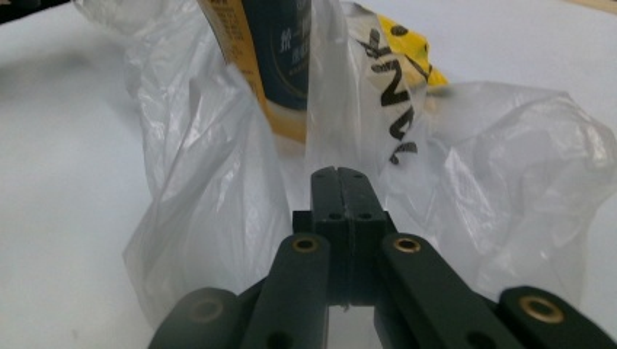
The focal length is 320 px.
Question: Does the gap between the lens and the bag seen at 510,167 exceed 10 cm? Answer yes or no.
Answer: Yes

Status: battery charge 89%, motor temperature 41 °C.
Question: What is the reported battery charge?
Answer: The reported battery charge is 89%.

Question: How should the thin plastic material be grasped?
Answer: Gently pinch a loose fold.

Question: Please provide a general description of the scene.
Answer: A translucent plastic bag lies crumpled on a white surface, with packaged items in or behind it. A black gripper with its jaws together extends into the view from the bottom of the image.

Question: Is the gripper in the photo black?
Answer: Yes, the gripper is black.

